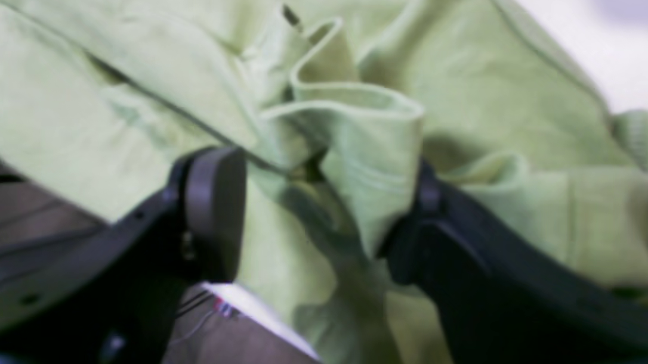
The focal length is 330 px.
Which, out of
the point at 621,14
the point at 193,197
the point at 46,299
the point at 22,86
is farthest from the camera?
the point at 22,86

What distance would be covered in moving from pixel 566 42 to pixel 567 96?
0.025m

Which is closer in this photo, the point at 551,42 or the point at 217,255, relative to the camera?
the point at 217,255

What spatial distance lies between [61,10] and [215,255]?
184 mm

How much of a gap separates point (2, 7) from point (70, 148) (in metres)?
0.109

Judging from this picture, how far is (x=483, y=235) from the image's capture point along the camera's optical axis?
0.226 ft

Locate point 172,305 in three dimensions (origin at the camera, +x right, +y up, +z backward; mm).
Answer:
(-38, -31, -79)

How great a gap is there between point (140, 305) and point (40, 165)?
15.8 centimetres

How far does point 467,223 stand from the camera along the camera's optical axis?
73 mm

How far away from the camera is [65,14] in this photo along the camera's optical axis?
0.567 feet

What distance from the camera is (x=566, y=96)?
133 millimetres

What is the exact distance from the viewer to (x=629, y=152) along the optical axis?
13.6 centimetres

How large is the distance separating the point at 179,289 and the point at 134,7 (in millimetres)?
161

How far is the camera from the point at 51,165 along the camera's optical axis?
0.166 metres

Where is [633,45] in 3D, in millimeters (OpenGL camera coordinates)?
(124, 55, -135)

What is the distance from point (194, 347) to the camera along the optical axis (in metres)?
0.993

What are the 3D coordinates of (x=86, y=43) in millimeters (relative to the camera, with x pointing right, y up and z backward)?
(-128, 75, -171)

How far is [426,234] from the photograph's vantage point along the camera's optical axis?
3.10 inches

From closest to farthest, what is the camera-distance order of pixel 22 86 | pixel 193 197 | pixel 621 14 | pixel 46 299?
pixel 46 299, pixel 193 197, pixel 621 14, pixel 22 86

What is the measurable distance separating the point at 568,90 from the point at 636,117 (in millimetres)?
30
